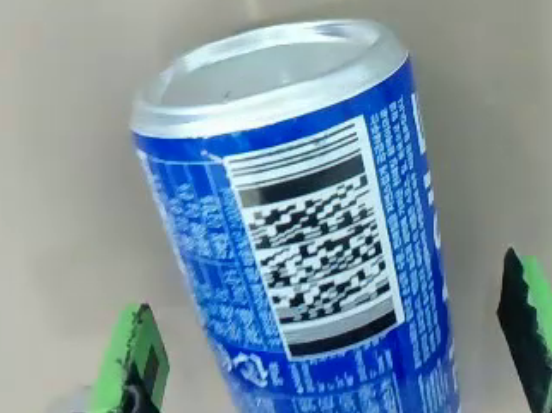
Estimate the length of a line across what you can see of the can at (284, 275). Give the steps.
Actual size ≈ 4.5 cm
Opposite edges: (191, 291), (440, 250)
Apparent size = √((440 - 191)² + (291 - 250)²) = 252 px
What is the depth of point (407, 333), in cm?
10.6
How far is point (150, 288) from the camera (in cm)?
15.8
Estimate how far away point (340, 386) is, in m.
0.105
